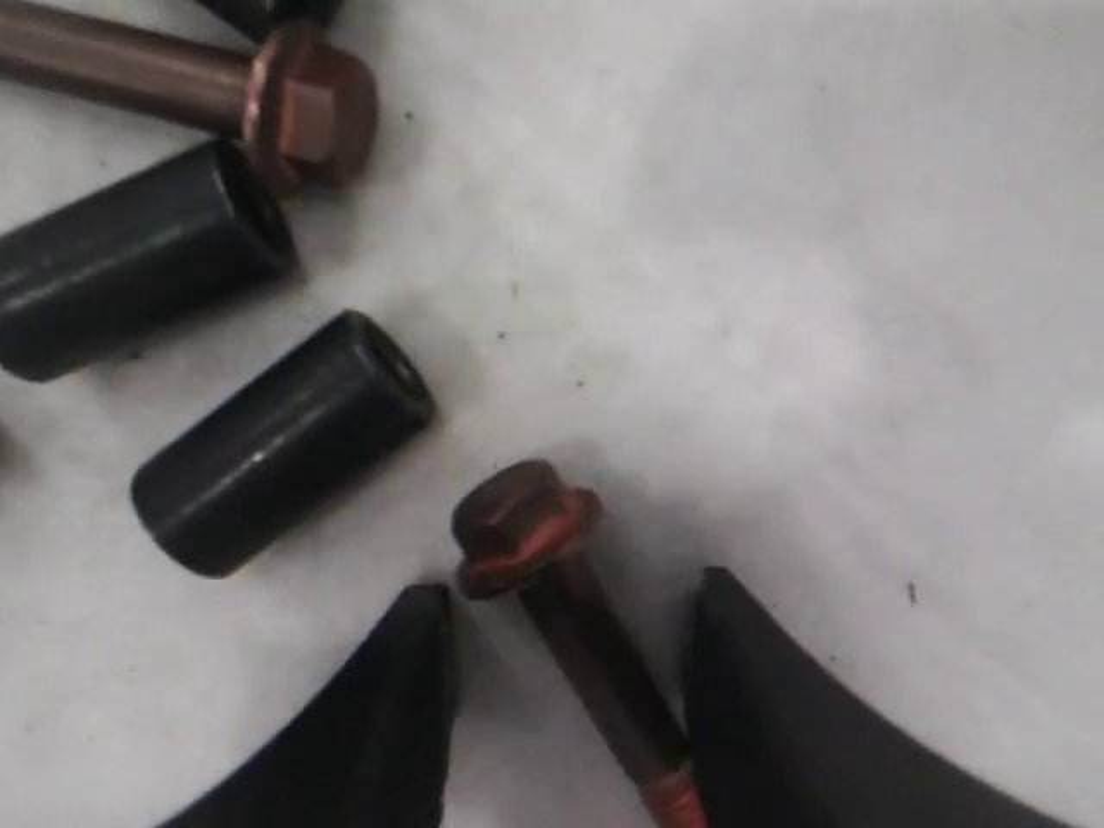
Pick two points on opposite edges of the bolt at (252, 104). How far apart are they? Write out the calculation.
Real size ≈ 3.3 cm
Edges: (55, 90), (376, 113)
Size in pixels = √((376 - 55)² + (113 - 90)²) = 322 px
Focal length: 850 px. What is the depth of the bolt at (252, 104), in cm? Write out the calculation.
Distance from the camera = focal length · real size / size in pixels = 850 · 3.3 / 322 = 8.7 cm
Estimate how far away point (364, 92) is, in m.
0.094
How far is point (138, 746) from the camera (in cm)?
11.6
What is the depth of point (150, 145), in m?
0.098
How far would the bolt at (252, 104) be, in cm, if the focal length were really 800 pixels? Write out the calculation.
Distance from the camera = focal length · real size / size in pixels = 800 · 3.3 / 322 = 8.2 cm
